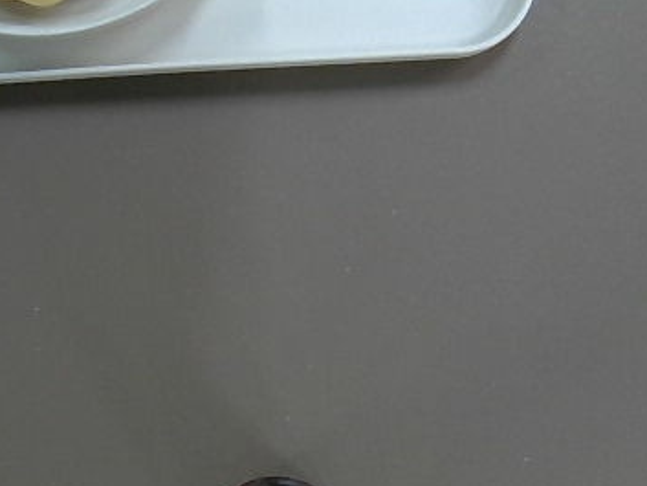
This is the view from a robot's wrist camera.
Find the depth of point 416,426. Round it.
=> about 14 in
How far is point 257,215 away from point 492,457? Round it.
=> about 6 in
Range to point 283,294? Round it.
=> about 15 in
Where along the depth axis is point 239,353, counting from the camera? Round it.
=> about 15 in
